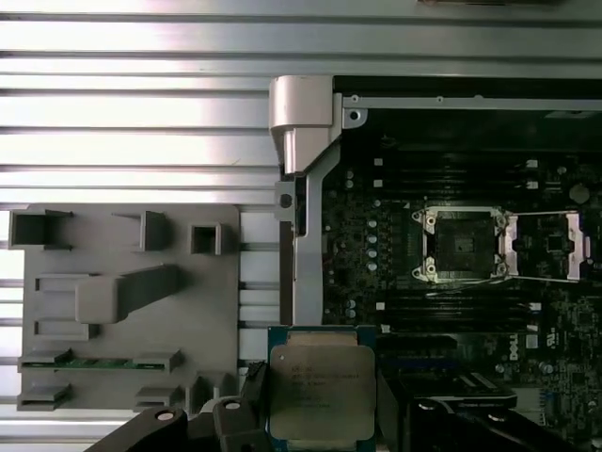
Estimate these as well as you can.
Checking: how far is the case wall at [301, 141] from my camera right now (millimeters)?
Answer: 217 millimeters
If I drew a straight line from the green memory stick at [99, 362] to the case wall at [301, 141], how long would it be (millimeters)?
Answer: 308 millimeters
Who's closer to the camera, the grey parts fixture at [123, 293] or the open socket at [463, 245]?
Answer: the grey parts fixture
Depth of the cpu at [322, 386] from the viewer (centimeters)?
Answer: 15.0 centimeters
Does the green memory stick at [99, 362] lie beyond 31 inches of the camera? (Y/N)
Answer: N
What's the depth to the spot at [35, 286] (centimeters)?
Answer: 36.4 centimeters
